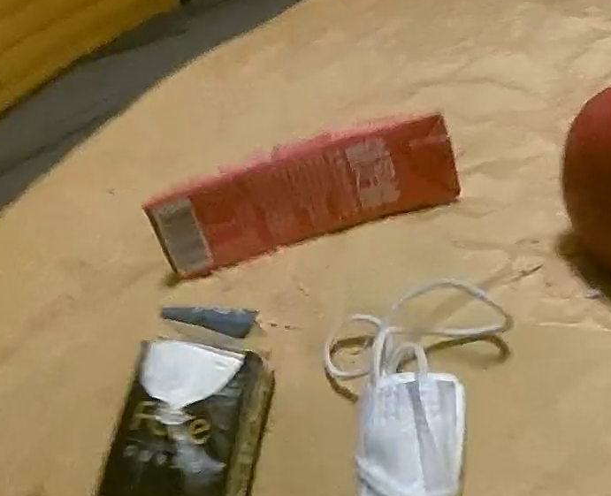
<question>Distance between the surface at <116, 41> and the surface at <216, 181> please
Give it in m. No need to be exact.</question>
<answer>1.28 metres</answer>
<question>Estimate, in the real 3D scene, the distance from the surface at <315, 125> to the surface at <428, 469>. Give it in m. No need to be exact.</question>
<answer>0.27 metres</answer>
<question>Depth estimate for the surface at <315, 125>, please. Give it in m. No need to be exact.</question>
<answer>0.35 metres</answer>
